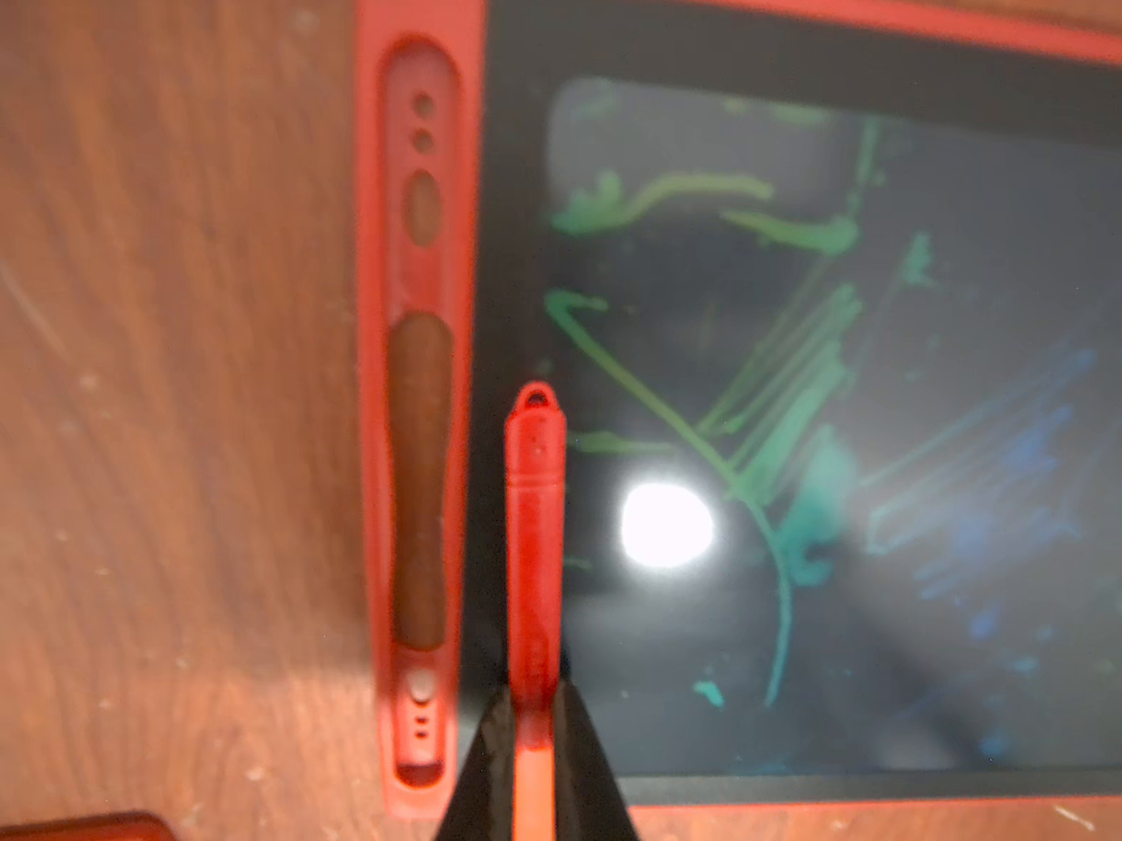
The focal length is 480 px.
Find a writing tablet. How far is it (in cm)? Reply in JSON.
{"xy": [975, 317], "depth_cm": 7.5}
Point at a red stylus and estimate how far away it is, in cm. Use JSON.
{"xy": [533, 517], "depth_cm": 7.8}
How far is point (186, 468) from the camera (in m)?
0.080
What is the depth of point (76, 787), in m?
0.103
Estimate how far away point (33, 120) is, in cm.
6.2
